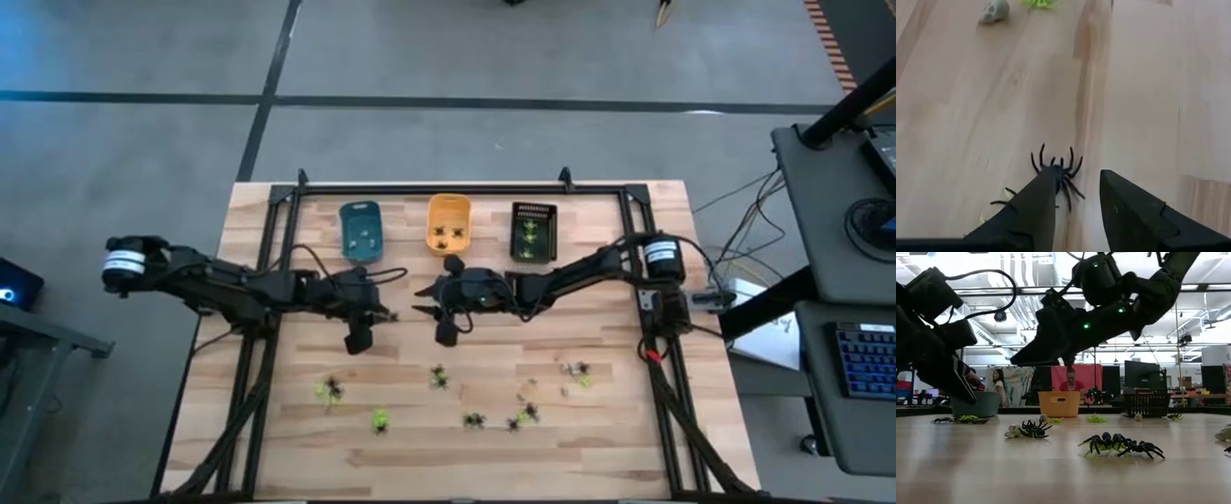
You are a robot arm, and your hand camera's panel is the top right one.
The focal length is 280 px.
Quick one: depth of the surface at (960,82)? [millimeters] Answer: about 160 millimeters
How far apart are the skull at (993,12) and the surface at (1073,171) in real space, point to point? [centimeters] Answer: about 11.4 centimeters
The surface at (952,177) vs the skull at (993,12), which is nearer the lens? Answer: the surface at (952,177)
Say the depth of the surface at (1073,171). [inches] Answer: about 5.7 inches
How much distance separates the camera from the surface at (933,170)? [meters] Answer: about 0.137 meters
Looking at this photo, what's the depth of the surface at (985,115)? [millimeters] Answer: about 153 millimeters
